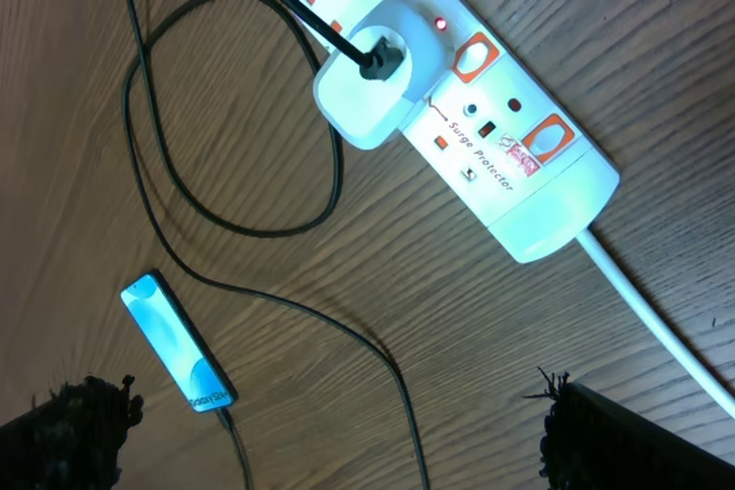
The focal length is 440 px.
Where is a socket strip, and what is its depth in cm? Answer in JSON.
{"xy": [508, 150], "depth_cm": 22.3}
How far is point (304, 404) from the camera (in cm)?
40.8
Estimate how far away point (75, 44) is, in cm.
37.8
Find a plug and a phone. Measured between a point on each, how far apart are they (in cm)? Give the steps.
Plug: at (379, 57), depth ~ 20.0 cm
Phone: at (176, 342), depth ~ 45.1 cm
Offset in the image plane ~ 26.3 cm
Depth offset = 45.1 - 20.0 = 25.1 cm
Distance = sqrt(offset in the image plane**2 + depth offset**2) = sqrt(26.3**2 + 25.1**2) = 36.4 cm
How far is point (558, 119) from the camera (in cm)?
21.1
